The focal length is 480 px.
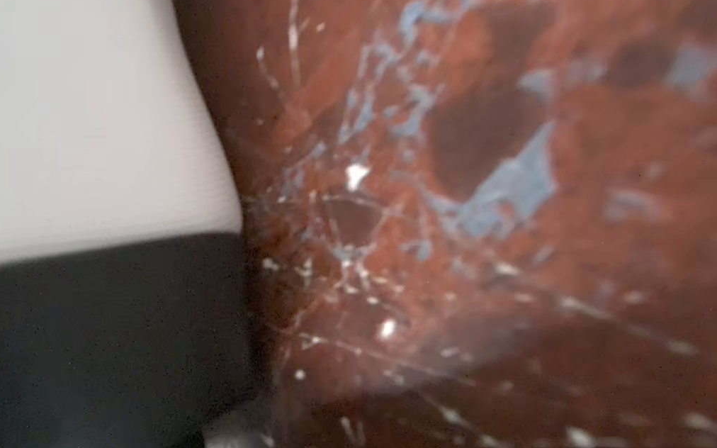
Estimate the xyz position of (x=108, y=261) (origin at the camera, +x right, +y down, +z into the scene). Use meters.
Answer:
(-0.041, 0.006, 0.073)

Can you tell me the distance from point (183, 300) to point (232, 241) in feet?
0.054

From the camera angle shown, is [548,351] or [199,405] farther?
[199,405]

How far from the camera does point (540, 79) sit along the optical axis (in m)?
0.064

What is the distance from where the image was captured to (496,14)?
0.217 feet

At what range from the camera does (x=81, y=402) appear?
0.071 m

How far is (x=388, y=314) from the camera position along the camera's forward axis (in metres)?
0.082

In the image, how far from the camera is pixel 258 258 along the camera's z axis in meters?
0.103

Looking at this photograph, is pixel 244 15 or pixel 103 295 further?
pixel 244 15

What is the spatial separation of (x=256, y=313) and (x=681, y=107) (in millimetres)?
81

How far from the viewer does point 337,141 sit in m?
0.085

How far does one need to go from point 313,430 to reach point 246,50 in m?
0.075

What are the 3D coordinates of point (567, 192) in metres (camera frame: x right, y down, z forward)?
(0.025, -0.004, 0.063)

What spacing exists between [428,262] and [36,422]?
65 millimetres

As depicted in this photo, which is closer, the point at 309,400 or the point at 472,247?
the point at 472,247

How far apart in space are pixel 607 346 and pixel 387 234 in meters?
0.033

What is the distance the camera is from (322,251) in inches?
3.56

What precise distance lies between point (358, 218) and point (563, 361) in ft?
0.120

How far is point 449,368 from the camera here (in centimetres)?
7.6

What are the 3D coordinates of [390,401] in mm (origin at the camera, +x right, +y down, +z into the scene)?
(5, 28, 84)

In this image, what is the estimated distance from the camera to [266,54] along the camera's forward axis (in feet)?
0.310
